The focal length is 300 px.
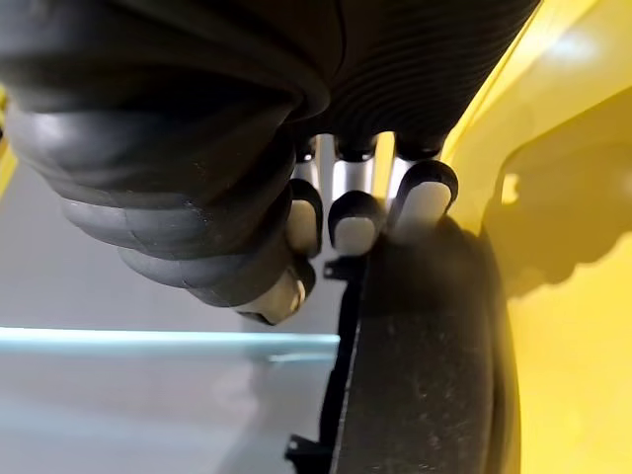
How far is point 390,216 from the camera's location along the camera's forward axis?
4.86 inches

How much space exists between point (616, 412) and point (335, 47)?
17.0cm

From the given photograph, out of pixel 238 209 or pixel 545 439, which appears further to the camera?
pixel 545 439

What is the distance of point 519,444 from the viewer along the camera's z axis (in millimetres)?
139

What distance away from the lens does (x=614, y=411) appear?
119 mm

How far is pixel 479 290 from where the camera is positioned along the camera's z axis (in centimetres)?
12.6

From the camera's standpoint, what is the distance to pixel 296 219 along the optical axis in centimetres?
10.6

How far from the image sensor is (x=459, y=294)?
0.120m

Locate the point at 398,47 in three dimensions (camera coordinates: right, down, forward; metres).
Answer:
(0.019, -0.042, 0.062)

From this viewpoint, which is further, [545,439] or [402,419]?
[545,439]

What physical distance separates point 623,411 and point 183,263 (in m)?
0.174

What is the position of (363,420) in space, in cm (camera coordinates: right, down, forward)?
(1.8, 5.4, 9.5)

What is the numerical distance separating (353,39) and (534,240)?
15.9 centimetres

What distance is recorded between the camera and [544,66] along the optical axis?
0.184 m

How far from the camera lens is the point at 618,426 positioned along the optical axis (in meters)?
0.116

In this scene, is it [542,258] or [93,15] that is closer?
[93,15]

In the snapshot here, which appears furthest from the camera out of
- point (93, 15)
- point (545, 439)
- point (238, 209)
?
point (545, 439)

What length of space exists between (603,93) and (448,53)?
0.159 metres

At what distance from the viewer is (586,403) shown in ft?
0.419

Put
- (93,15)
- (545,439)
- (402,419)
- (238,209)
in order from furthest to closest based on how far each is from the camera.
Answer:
1. (545,439)
2. (402,419)
3. (238,209)
4. (93,15)

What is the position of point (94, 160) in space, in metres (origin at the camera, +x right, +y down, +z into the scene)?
(-0.031, -0.013, 0.043)

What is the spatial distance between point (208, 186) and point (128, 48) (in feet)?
0.072
